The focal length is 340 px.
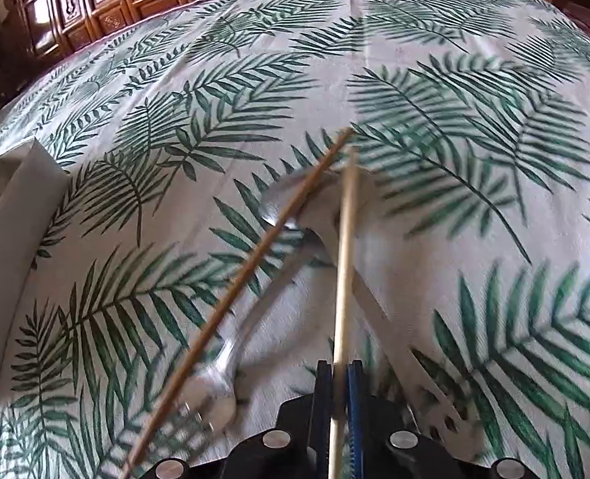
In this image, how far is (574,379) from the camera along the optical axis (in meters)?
0.097

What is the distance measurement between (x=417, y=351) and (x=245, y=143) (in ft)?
0.528

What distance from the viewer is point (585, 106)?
186 mm

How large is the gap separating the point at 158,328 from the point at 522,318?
167mm

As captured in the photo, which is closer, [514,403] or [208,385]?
[514,403]

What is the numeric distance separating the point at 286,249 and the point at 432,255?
0.067m

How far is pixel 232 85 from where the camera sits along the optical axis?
265mm

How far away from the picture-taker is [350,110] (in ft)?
0.697

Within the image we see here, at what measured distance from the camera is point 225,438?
0.119 meters

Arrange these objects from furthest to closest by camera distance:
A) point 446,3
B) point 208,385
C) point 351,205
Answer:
point 446,3, point 351,205, point 208,385

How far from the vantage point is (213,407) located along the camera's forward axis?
5.02 inches

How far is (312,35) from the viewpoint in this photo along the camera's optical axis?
298 millimetres

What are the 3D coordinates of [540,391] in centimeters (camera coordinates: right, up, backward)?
(9.6, -5.8, -10.0)

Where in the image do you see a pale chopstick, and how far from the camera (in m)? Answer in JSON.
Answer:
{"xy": [345, 258], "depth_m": 0.143}

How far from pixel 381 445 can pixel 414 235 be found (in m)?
0.101

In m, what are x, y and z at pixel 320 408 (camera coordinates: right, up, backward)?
(0.006, -0.047, -0.088)

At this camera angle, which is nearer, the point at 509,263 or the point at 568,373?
the point at 568,373

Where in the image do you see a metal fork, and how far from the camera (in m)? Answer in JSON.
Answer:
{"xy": [212, 390], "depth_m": 0.131}

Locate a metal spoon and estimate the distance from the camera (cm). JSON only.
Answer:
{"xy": [278, 200], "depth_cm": 17.3}

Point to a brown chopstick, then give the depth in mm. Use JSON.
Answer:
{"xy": [229, 296], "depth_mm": 134}

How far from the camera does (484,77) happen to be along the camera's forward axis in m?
0.217
